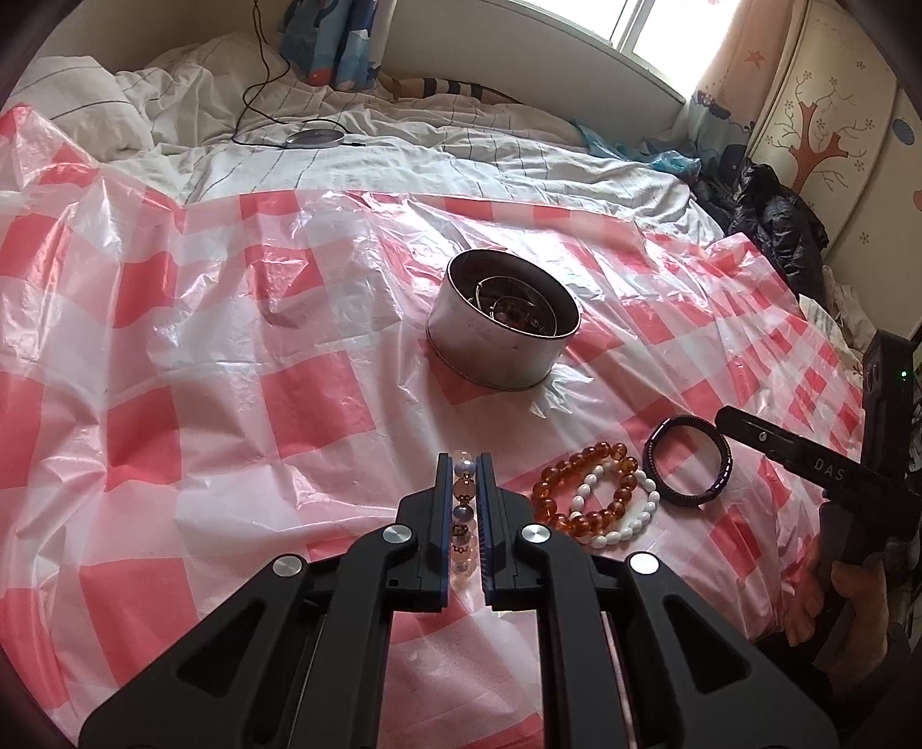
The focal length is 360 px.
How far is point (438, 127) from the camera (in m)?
0.651
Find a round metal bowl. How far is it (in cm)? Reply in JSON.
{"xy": [468, 329], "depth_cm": 20.8}
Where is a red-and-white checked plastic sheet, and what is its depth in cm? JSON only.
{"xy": [225, 388], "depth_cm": 16.6}
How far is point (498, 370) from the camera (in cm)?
22.1
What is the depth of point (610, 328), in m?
0.289
